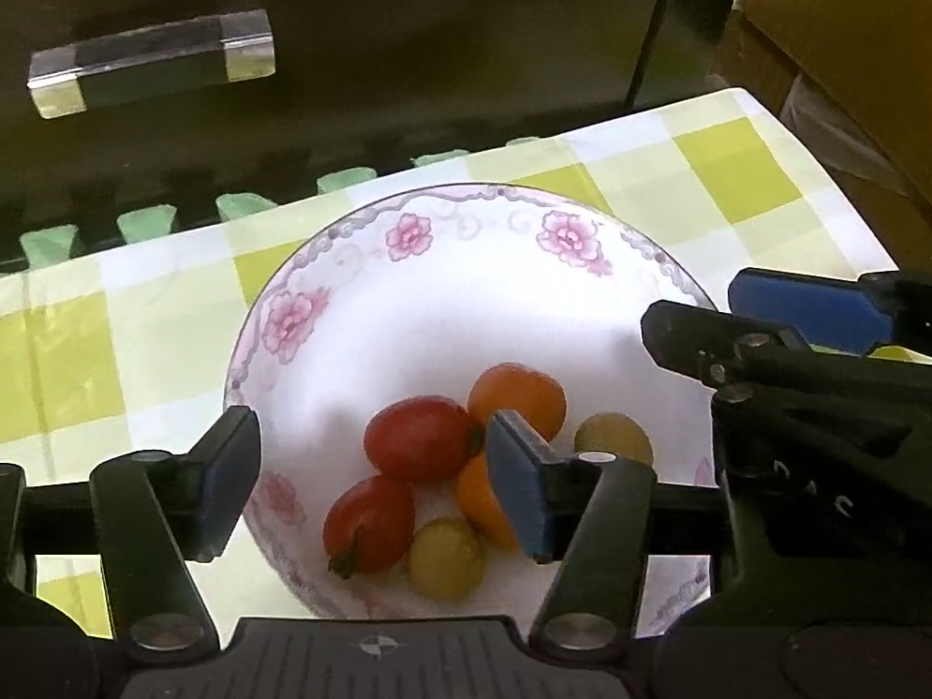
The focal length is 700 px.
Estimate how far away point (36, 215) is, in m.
0.29
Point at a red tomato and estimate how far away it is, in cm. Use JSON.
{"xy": [371, 524], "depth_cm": 19.8}
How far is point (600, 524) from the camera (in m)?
0.09
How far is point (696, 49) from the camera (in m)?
0.32
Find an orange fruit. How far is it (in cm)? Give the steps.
Position in the image: (511, 384)
Endpoints: (472, 389), (566, 410)
Apparent size = sqrt((566 - 472)^2 + (410 - 389)^2) = 96 px
Physical size: about 3.2 cm
Distance from the camera = focal length * physical size / apparent size = 700 * 3.2 / 96 = 23.3 cm
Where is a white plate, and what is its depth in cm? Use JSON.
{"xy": [428, 287], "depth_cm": 27.3}
